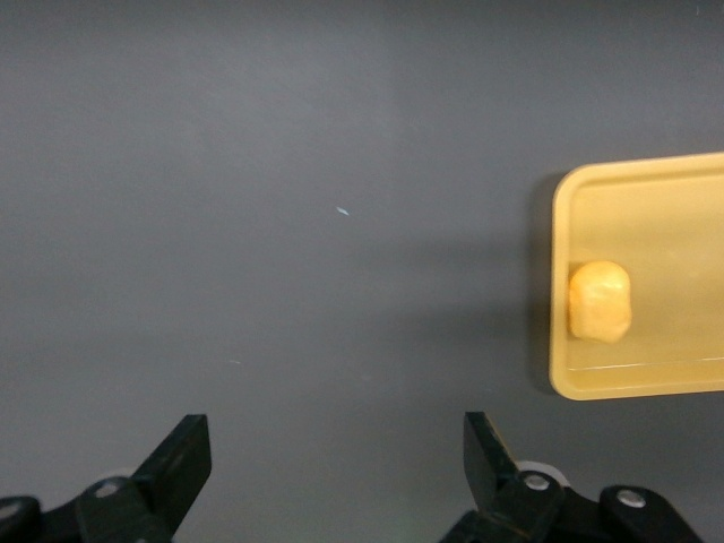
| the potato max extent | 8 centimetres |
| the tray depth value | 50 centimetres |
